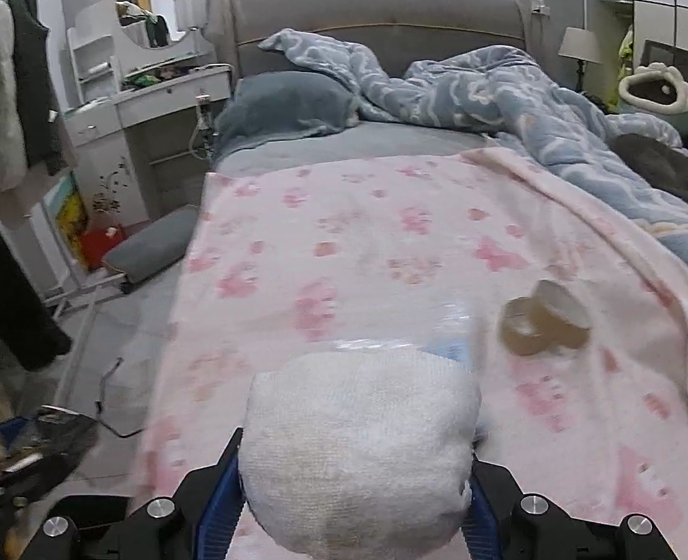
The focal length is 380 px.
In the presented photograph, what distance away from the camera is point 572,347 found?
0.243 meters

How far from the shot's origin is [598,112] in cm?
70.1

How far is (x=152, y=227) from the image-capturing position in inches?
55.14

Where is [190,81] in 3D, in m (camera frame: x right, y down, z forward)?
(-0.608, -0.821, 1.311)

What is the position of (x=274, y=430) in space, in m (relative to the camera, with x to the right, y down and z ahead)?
(-0.018, 0.037, 0.089)

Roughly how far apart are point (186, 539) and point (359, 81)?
1236 millimetres

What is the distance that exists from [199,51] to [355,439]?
1.885m

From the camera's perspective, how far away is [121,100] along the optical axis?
1.251m

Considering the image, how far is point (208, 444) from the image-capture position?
22.3 centimetres

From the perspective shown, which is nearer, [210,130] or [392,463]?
[392,463]

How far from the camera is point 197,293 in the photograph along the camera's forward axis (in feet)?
1.272

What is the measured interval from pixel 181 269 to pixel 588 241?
4.232 ft

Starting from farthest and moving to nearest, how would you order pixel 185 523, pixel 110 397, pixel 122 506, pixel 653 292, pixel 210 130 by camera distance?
pixel 210 130 > pixel 110 397 > pixel 122 506 > pixel 653 292 > pixel 185 523

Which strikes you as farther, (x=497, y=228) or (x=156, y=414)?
(x=497, y=228)

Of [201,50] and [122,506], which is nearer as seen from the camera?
[122,506]

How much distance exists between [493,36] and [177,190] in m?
1.768

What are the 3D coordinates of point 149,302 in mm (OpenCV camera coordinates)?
(-647, 60, 1154)

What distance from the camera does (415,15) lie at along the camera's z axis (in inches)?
57.45

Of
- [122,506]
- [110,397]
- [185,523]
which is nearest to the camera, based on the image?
[185,523]

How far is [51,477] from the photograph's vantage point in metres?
0.131

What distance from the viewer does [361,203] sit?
1.673ft

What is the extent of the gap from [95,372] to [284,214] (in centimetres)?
81.1

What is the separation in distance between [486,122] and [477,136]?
0.219ft
